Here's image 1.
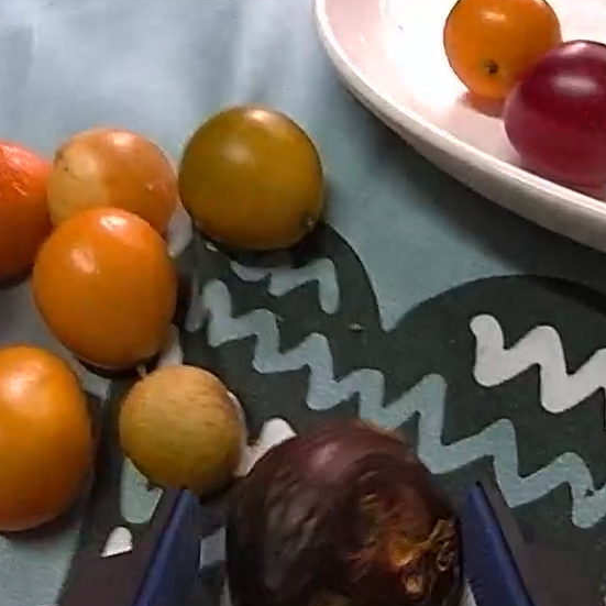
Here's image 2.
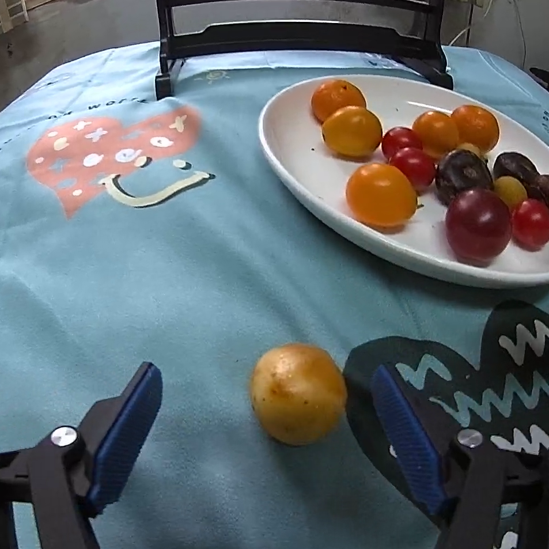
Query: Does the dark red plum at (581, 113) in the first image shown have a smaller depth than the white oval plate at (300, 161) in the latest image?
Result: Yep
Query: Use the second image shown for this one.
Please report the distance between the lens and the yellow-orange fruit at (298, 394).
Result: 11.1 cm
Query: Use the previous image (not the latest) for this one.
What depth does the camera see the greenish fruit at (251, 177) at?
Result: 16.5 cm
